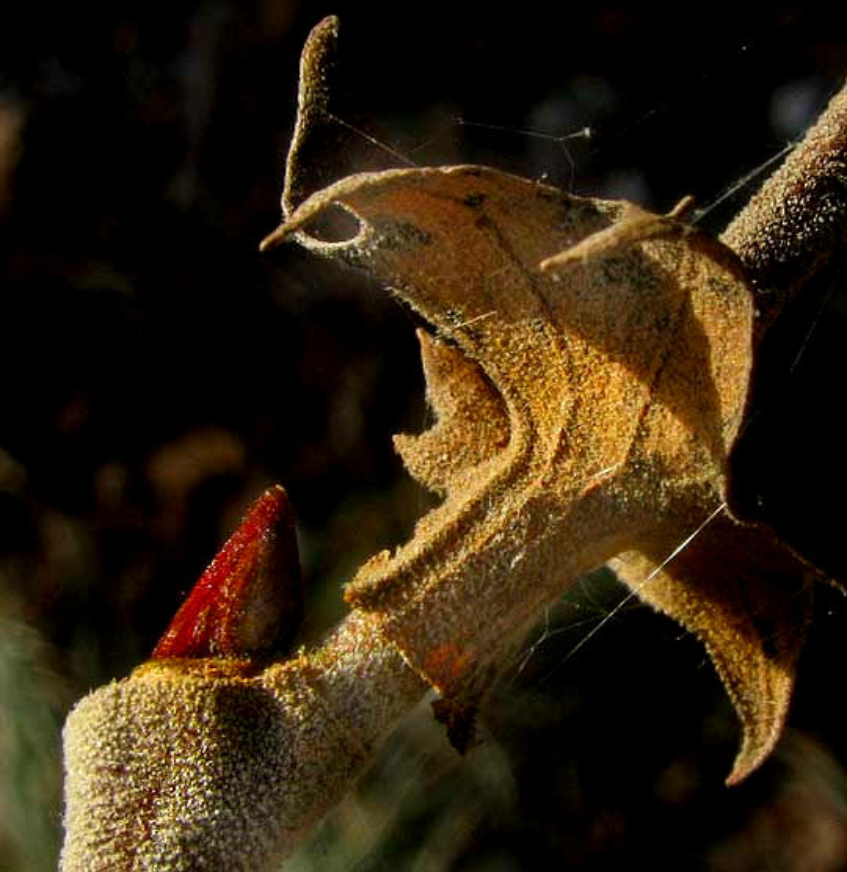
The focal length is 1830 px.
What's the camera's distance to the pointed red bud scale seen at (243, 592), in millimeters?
55
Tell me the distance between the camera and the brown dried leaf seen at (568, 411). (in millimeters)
56
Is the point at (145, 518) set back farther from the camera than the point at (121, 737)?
yes
